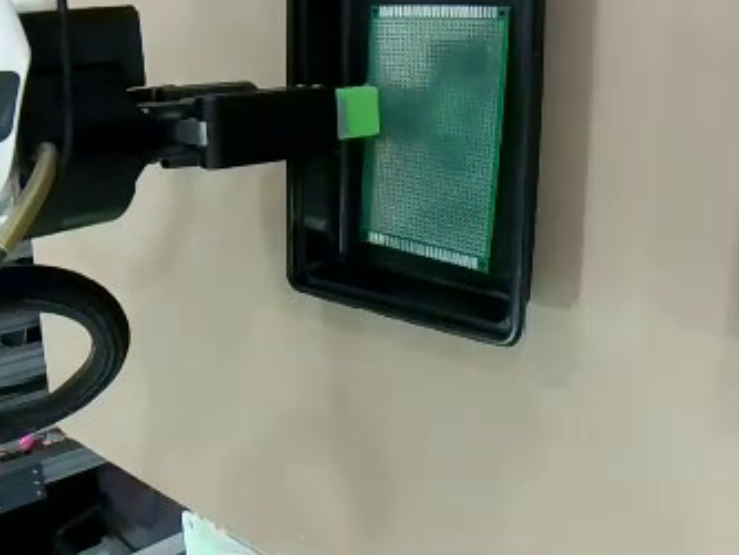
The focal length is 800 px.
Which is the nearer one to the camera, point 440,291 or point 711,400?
point 711,400

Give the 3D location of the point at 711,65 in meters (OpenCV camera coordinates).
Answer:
(0.130, -0.083, 0.277)

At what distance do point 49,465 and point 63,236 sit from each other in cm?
129.4

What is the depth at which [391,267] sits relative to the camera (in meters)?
0.401

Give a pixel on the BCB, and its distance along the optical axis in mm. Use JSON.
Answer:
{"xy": [436, 132], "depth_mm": 369}

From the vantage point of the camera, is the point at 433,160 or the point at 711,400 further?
the point at 433,160

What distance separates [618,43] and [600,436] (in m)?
0.167

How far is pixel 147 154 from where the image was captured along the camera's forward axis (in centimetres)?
30.3

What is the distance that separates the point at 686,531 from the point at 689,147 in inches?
6.32

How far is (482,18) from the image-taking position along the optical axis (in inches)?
13.36

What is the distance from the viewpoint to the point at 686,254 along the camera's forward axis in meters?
0.298

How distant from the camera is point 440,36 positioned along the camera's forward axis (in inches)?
14.03

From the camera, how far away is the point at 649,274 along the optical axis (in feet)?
1.019

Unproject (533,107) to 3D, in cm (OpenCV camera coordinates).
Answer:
(6.6, -6.9, 31.0)

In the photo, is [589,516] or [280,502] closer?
[589,516]

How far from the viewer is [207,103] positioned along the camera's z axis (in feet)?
0.974

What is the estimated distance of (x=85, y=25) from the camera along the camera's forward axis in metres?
0.279

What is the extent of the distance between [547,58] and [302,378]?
235mm
